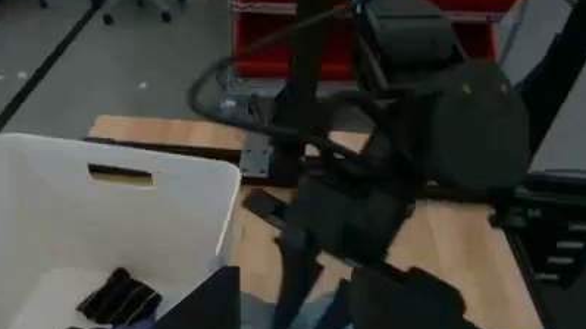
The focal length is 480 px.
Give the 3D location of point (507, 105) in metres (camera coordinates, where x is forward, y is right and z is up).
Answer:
(0.300, 0.128, 0.035)

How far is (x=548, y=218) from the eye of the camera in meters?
0.860

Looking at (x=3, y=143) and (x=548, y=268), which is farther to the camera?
(x=548, y=268)

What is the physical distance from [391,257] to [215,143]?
408mm

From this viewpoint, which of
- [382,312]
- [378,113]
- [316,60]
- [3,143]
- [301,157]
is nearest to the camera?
[382,312]

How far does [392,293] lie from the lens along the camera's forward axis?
89 mm

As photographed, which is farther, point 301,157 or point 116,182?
point 301,157

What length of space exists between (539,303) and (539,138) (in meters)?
0.255

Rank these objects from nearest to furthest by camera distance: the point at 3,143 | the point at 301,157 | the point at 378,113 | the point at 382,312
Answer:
the point at 382,312, the point at 378,113, the point at 3,143, the point at 301,157

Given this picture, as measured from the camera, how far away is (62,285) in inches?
24.39

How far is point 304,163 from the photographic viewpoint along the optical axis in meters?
0.841

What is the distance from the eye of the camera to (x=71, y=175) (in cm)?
54.8

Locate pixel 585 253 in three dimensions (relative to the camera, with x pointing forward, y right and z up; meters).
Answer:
(0.903, 0.536, -0.166)

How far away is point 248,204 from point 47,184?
306mm

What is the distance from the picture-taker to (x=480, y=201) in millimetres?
857

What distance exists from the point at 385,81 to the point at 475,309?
0.454 metres

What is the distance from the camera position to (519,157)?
29.9 centimetres

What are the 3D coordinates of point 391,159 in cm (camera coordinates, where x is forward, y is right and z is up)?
(35.3, 7.0, 0.3)

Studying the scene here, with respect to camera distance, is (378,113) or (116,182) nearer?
(378,113)

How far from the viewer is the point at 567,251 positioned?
0.902 metres

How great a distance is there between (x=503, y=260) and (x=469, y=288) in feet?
0.304

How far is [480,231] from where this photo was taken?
0.802 metres

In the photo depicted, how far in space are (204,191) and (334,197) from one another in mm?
236
